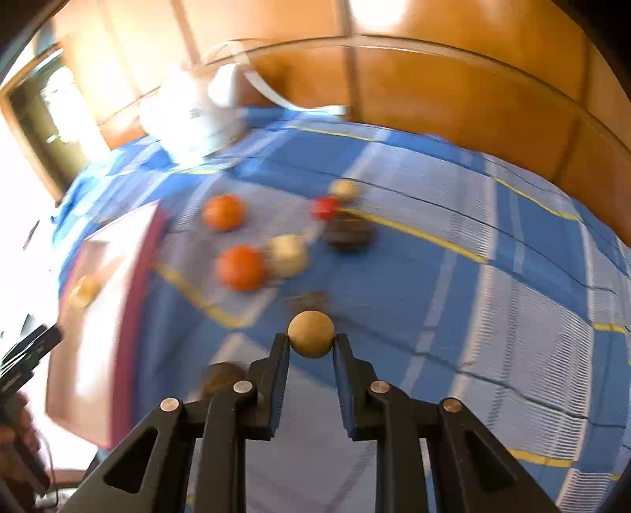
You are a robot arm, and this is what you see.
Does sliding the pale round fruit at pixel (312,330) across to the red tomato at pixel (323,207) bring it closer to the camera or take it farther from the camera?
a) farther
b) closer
a
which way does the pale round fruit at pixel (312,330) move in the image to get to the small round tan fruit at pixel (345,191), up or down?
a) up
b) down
a
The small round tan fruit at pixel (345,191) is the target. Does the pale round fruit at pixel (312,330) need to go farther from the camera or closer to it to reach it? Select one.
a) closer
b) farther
b
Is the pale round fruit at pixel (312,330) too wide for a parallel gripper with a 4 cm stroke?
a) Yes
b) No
b
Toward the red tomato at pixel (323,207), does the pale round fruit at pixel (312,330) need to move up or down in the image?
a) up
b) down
a
